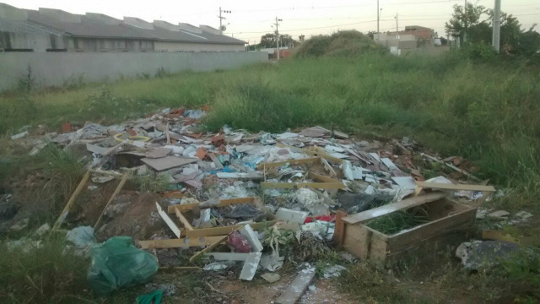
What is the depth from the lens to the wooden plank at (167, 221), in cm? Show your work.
Edge pixels: (155, 204), (180, 236)
Actual size across the view ≈ 40.4 cm
Size in the image = √((180 - 155)² + (236 - 204)²) = 41 px
Focal length ≈ 430 px
Distance from the camera = focal length · actual size / size in the image = 430 · 40.4 / 41 = 423.7 cm
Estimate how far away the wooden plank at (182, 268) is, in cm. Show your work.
Edge pixels: (158, 268), (200, 268)
Actual size across the view ≈ 36.4 cm
Size in the image = 200 - 158 = 42 px
Distance from the camera = focal length · actual size / size in the image = 430 · 36.4 / 42 = 372.7 cm
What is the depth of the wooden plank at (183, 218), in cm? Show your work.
Edge pixels: (174, 208), (192, 230)
Actual size across the view ≈ 27.9 cm
Size in the image = √((192 - 174)² + (230 - 208)²) = 28 px
Distance from the camera = focal length · actual size / size in the image = 430 · 27.9 / 28 = 428.5 cm
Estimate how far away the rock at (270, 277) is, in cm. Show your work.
Edge pixels: (260, 276), (280, 276)
Actual size across the view ≈ 16.6 cm
Size in the image = 280 - 260 = 20 px
Distance from the camera = focal length · actual size / size in the image = 430 · 16.6 / 20 = 356.9 cm
